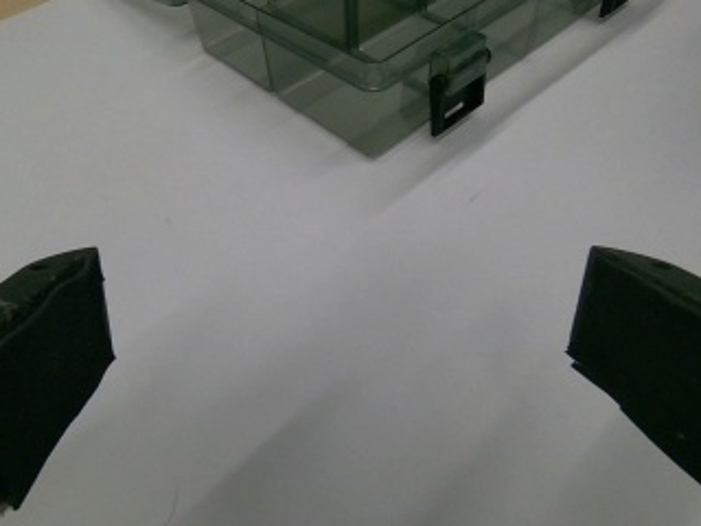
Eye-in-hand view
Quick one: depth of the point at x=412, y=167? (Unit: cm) Approximately 18.5 cm.
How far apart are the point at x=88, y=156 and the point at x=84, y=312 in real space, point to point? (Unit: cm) The distance is about 15.0 cm.
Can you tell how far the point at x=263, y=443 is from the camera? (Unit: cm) Approximately 12.5 cm.
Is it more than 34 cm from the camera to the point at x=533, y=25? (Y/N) N
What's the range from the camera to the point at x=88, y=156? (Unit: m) It's roughly 0.198 m from the lens.
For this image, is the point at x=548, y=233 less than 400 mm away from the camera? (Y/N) Y
